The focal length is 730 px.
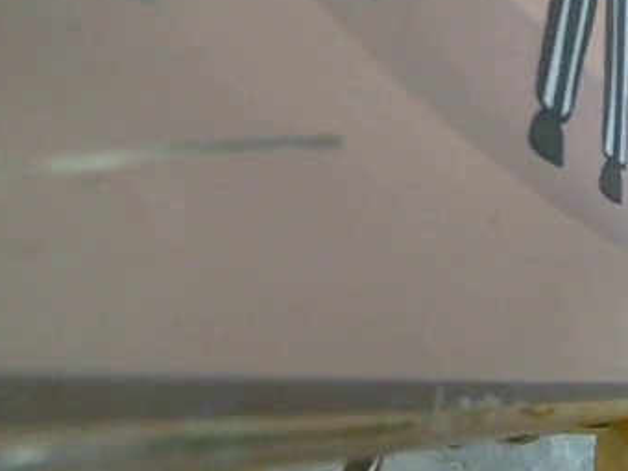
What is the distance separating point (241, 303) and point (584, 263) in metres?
0.046

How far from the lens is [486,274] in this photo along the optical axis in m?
0.070

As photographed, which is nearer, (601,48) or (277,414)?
(277,414)

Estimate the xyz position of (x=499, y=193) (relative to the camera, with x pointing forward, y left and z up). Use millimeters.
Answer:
(71, -19, 4)

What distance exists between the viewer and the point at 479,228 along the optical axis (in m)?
0.069

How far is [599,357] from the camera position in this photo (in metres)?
0.084

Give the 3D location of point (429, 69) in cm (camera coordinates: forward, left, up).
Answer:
(6.4, -1.0, 1.5)

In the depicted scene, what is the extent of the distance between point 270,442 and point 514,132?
0.038 metres

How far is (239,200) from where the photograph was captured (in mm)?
53

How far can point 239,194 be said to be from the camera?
0.173 ft

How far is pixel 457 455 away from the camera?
21.8 cm

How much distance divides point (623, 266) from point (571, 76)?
26 mm

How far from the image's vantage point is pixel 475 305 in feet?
0.228

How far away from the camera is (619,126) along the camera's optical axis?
0.086 m

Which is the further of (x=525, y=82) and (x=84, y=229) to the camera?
(x=525, y=82)

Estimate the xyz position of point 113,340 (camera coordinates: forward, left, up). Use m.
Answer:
(0.049, 0.013, -0.007)

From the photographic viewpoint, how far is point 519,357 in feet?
0.244

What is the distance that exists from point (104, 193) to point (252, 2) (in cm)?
1.7

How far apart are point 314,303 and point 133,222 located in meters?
0.016

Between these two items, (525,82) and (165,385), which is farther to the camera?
(525,82)
